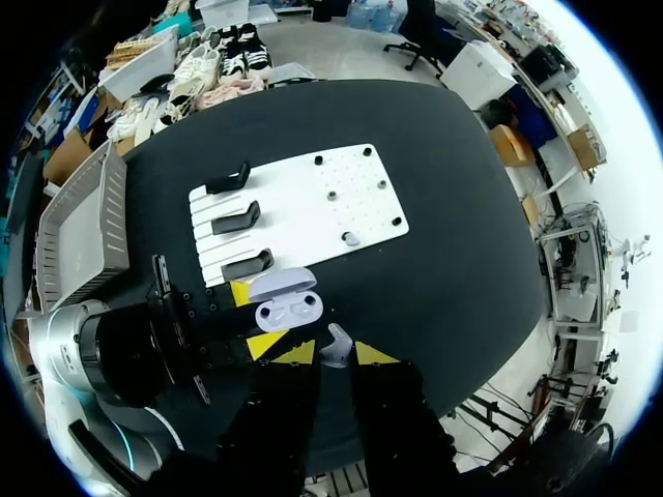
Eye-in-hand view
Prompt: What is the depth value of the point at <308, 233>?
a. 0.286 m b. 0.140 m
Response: a

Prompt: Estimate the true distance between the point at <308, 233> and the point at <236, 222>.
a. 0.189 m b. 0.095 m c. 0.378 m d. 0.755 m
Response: b

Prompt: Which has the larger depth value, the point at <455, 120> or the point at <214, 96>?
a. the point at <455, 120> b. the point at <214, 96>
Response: b

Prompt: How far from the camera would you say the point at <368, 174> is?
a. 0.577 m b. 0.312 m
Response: b

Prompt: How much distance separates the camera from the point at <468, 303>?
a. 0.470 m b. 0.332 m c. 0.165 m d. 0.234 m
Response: b

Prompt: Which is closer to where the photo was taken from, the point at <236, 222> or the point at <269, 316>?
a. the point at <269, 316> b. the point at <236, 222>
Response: a

